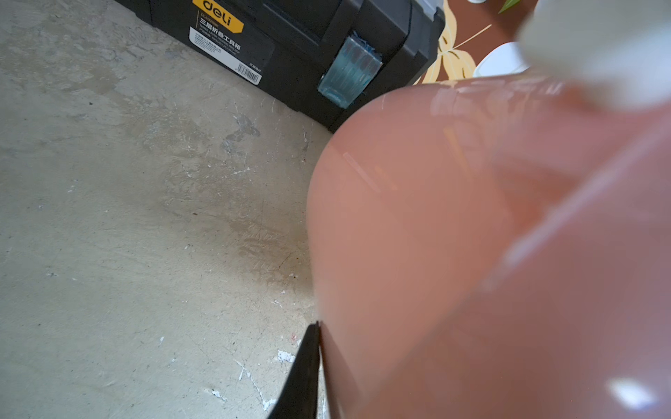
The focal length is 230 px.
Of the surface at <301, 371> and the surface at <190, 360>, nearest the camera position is the surface at <301, 371>.
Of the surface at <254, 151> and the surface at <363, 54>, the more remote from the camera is the surface at <254, 151>.
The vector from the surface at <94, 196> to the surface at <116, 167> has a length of 1.2 in.
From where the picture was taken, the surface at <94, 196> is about 8.3 in away.
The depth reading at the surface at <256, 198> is 11.3 in.
